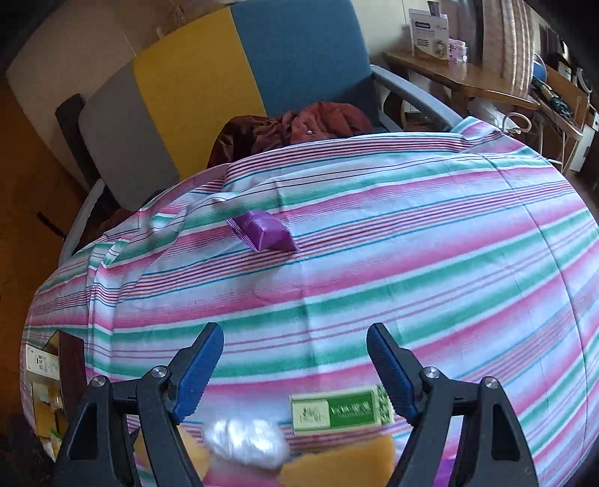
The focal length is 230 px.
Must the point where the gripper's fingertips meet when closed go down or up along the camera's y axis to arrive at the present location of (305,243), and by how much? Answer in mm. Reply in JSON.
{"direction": "up", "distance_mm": 56}

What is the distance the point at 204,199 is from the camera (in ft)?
0.896

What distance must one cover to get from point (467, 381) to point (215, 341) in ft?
0.655

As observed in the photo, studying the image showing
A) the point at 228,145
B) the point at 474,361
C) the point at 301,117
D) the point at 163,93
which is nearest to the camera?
the point at 474,361

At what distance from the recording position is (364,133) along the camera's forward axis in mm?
506

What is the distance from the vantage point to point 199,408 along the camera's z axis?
0.573ft

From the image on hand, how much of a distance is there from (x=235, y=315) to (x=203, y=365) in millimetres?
133

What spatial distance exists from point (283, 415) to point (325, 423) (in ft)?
0.157

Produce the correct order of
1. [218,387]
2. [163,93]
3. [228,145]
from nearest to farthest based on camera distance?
1. [218,387]
2. [228,145]
3. [163,93]

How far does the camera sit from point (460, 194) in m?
0.225

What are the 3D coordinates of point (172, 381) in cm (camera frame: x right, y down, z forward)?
(-4.4, 4.3, 6.7)

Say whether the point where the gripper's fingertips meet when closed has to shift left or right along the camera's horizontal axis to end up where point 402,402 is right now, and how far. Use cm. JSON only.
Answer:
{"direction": "right", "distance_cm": 3.8}

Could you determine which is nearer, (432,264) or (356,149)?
(432,264)

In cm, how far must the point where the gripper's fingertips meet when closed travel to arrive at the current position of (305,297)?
8.3

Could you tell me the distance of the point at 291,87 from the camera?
1.854 ft

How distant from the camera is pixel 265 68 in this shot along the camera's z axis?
1.674 ft

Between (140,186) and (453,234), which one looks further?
(140,186)

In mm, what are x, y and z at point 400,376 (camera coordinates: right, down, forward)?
(40, 43, 72)

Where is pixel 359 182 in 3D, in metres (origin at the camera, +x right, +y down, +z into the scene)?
(0.081, -0.099, 0.266)

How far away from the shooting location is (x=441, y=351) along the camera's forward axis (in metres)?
0.156

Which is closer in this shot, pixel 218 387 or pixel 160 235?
pixel 218 387

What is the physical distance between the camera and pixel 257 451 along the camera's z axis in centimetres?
11.8

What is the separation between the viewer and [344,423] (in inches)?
4.96

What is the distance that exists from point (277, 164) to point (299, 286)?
168mm

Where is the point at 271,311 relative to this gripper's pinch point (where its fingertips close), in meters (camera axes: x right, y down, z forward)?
(-0.022, 0.010, 0.083)

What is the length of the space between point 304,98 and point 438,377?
77.0cm

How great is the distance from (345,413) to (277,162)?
0.289 m
